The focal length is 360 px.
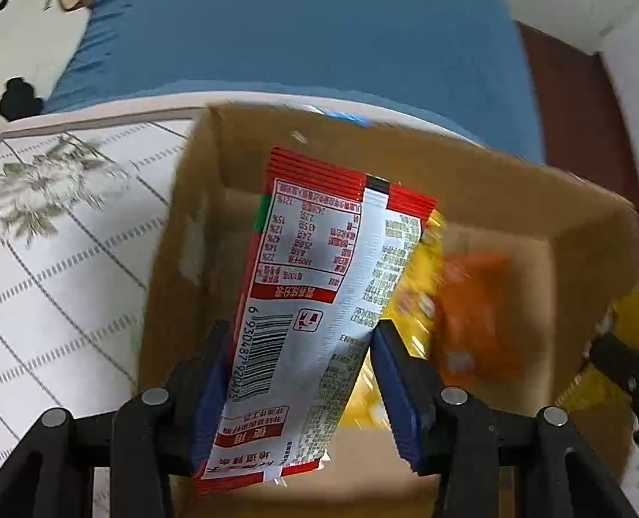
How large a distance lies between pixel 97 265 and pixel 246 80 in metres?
0.56

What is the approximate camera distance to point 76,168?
0.26m

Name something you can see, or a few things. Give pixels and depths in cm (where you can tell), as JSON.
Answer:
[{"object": "open cardboard box", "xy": [177, 248], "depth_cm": 18.6}, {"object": "blue sheet", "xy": [298, 6], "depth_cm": 68.4}, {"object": "orange packet", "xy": [471, 318], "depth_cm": 26.1}, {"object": "bear-print pillow", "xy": [33, 12]}]

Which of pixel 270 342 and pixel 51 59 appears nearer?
pixel 270 342

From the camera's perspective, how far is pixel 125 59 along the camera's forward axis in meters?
0.62

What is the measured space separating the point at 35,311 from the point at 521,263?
0.42 m

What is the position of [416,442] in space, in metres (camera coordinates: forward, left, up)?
(0.069, -0.022, -0.041)

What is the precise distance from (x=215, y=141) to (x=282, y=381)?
162 mm

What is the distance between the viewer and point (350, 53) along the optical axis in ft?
2.25

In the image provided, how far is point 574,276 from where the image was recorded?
0.28 m

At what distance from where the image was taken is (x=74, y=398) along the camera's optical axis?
214 millimetres

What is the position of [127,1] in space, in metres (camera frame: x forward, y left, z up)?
(0.630, 0.487, 0.656)

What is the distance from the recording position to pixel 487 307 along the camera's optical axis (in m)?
0.27

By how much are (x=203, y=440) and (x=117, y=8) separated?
1.00 meters

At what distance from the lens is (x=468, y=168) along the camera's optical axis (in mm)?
226

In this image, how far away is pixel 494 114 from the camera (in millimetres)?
708

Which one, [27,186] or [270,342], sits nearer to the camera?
[270,342]

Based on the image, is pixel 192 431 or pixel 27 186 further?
pixel 27 186
